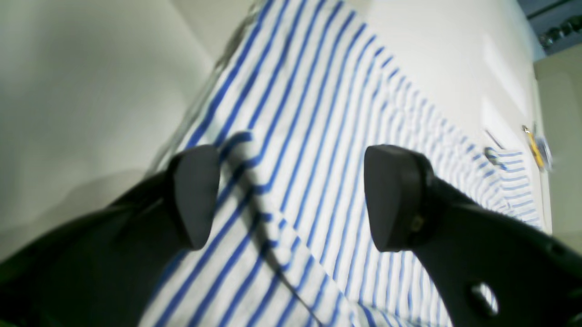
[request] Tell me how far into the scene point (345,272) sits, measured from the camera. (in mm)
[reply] 216 millimetres
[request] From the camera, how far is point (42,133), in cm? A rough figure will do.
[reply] 13 centimetres
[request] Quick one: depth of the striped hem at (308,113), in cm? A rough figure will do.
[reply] 23 centimetres
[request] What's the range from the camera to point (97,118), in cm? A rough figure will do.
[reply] 14 centimetres
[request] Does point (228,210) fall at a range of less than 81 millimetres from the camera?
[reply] nope
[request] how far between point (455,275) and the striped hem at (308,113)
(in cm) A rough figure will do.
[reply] 18 centimetres
